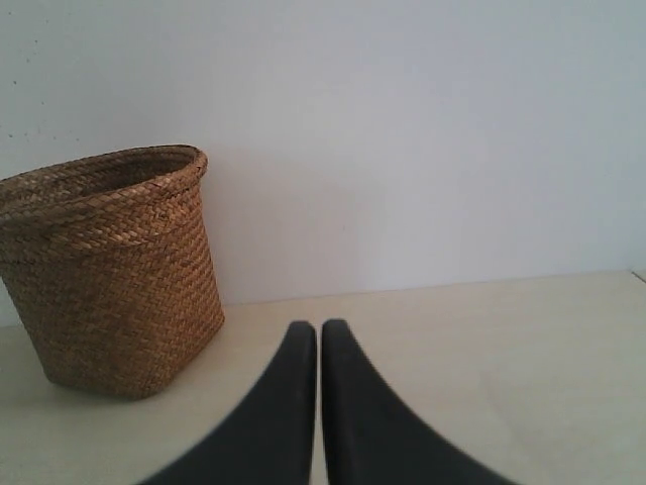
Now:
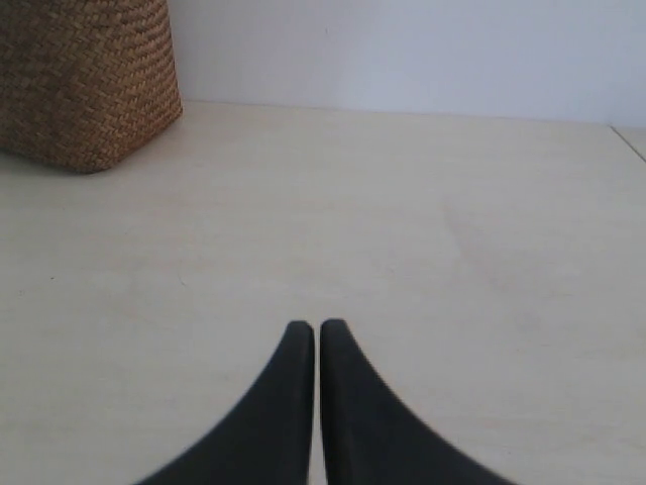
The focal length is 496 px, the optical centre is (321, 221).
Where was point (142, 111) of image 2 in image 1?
[190, 331]
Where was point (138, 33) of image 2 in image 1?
[184, 267]
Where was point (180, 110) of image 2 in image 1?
[222, 319]
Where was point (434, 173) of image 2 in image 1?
[467, 348]
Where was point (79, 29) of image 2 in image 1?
[135, 276]
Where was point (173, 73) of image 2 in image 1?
[214, 290]
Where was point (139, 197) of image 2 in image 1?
[191, 418]
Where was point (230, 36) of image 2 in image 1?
[261, 247]
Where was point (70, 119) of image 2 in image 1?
[127, 352]
